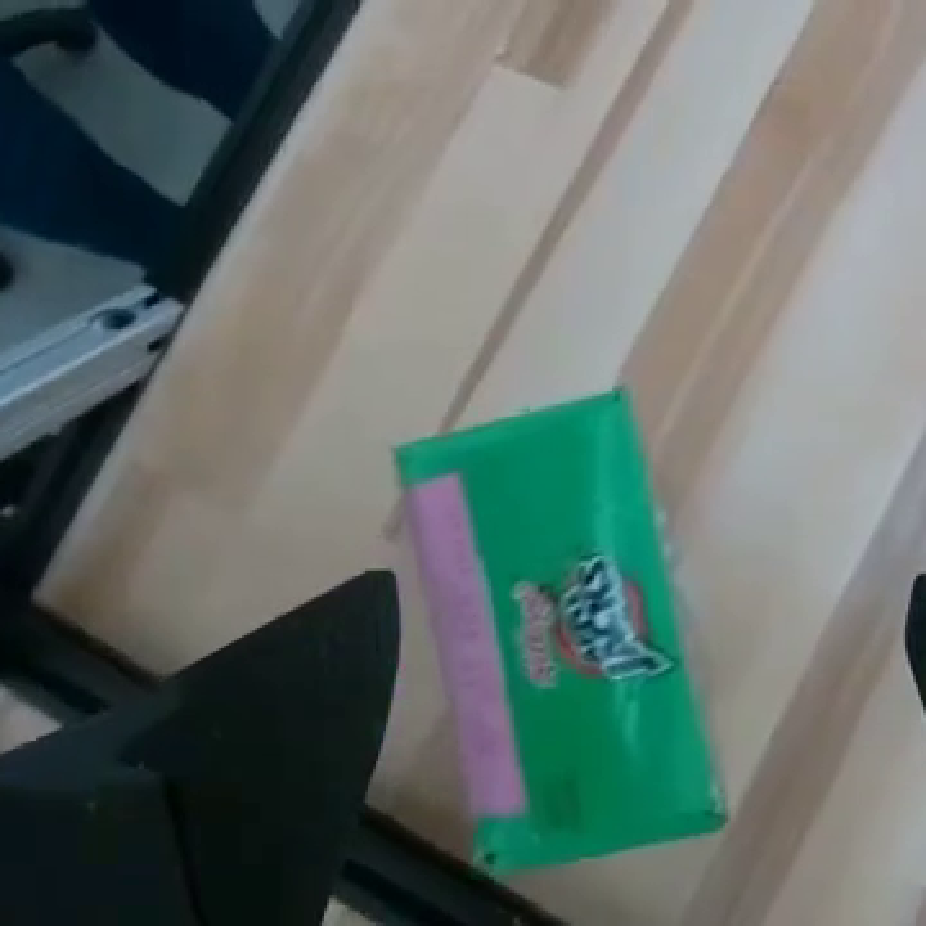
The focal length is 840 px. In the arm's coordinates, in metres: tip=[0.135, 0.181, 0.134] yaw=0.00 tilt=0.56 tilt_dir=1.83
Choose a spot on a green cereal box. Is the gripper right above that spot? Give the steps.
Green cereal box: at (556, 628)
Where the gripper would land: (666, 608)
Error right in the image ~ -0.017 m
Error up in the image ~ -0.003 m
Image right, in the arm's axes = (cos(yaw), sin(yaw)) = (cos(0.00), sin(0.00)) = (1.000, 0.000)
Image up, in the arm's axes = (-sin(yaw), cos(yaw)) = (0.000, 1.000)
Move = error right * image right + error up * image up = -0.017 * (1.000, 0.000) + (-0.003) * (0.000, 1.000) = (-0.017, -0.003) m
New position = tip + move = (0.135, 0.181) + (-0.017, -0.003) = (0.118, 0.178) m
Distance to move = sqrt((-0.017)**2 + (-0.003)**2) = 0.017 m
Lined up (within 0.02 m)? 0.017 < 0.02, so yes
